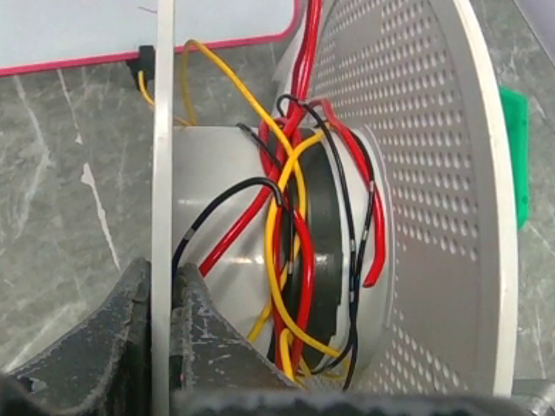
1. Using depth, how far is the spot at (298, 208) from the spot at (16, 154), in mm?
They're about 407 mm apart.
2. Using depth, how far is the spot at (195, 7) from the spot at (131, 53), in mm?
They're about 75 mm apart.
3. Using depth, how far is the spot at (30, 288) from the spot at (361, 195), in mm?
They're about 370 mm apart.
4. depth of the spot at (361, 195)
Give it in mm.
The depth is 165 mm.
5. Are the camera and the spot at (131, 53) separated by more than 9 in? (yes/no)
yes
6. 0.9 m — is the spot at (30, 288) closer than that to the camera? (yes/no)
yes
